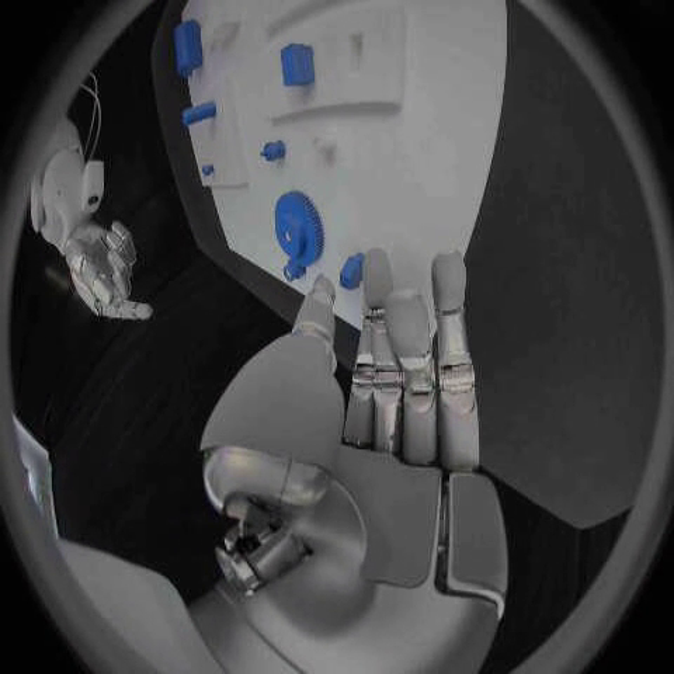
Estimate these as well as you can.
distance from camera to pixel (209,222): 33 cm
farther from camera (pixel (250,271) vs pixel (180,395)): pixel (180,395)
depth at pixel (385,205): 13 cm
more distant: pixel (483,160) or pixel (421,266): pixel (421,266)
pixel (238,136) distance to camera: 15 cm
